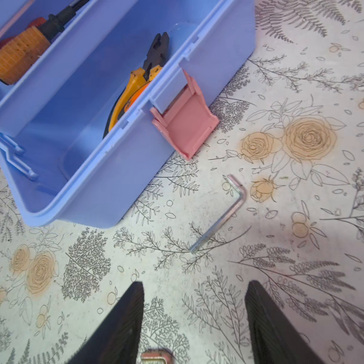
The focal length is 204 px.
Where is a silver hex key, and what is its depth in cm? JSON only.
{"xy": [218, 224], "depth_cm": 16.5}
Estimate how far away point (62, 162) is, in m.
0.26
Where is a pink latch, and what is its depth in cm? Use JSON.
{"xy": [184, 126], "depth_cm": 18.1}
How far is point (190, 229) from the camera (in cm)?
17.6
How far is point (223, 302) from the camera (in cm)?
14.7
